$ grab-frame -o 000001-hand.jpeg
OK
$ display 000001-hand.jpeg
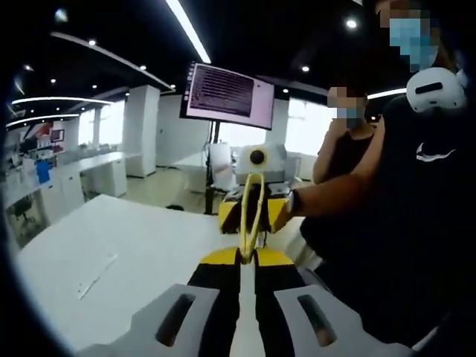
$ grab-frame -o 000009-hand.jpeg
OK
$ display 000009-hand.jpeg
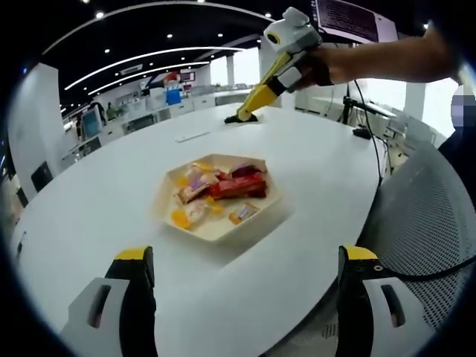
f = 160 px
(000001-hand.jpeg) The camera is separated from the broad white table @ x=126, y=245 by 0.49 m.
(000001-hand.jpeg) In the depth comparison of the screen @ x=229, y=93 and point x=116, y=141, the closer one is the screen @ x=229, y=93.
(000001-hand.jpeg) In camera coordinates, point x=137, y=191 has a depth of 2.71 m.
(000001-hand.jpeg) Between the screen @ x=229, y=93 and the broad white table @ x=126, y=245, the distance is 0.94 m.
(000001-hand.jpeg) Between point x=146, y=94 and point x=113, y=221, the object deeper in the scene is point x=146, y=94.
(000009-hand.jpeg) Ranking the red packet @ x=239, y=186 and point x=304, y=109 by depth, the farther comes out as point x=304, y=109.
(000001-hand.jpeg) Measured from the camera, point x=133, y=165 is 3.38 m away.
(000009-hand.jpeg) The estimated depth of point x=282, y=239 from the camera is 0.20 m.
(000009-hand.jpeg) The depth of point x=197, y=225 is 0.21 m.
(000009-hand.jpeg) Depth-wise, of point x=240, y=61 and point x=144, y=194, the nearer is point x=144, y=194.
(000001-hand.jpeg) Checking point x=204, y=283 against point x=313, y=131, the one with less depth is point x=204, y=283.
